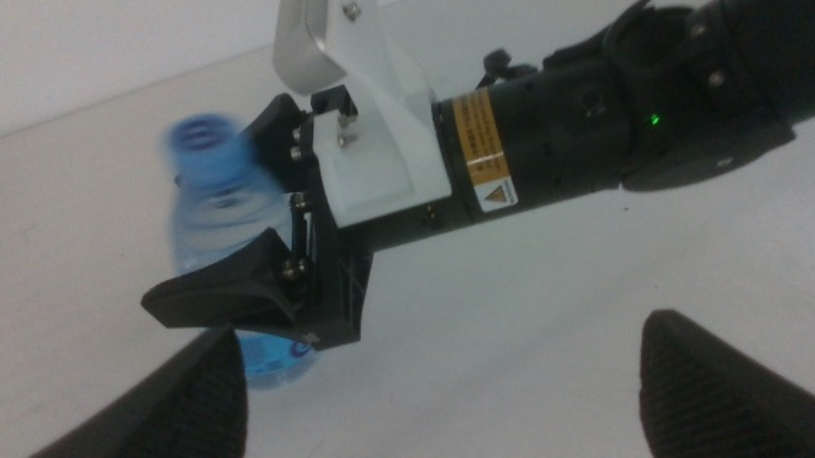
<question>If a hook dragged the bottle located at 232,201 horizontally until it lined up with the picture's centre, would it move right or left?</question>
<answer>right</answer>
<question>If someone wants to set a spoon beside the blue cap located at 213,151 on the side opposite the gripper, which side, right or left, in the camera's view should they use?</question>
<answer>left</answer>
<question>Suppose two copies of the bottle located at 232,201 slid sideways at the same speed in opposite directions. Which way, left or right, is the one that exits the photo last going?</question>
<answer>right</answer>
